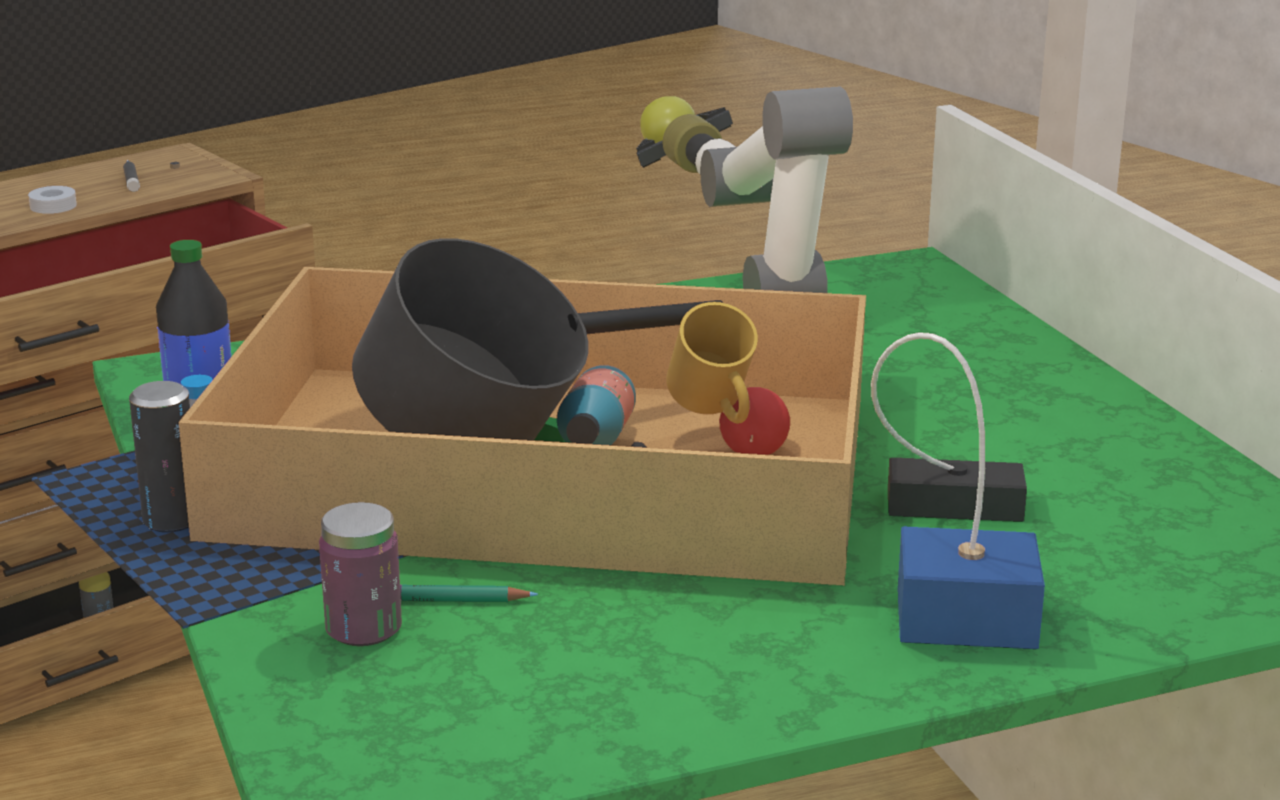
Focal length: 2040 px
[request] please estimate depth for the marker near (x=462, y=593)
Answer in m.
[reply] 1.77 meters.
[request] What's the distance from my viewpoint to the jar near (x=360, y=574) (m)?
[reply] 1.68 meters.
[request] the depth at the bottle near (x=596, y=407) (m)?
[reply] 1.95 meters.
[request] Can you tell how far the spot at (x=789, y=408) is from the camera (m)?
[reply] 2.14 meters.
[request] What's the distance to the can near (x=160, y=453) from the camera position (m)?
[reply] 1.85 meters.
[request] I'd like the distance from the camera to the spot at (x=786, y=254). Answer in m.
[reply] 2.17 meters.
[request] Looking at this photo, what's the depth of the spot at (x=878, y=246) (m)?
[reply] 4.67 meters.
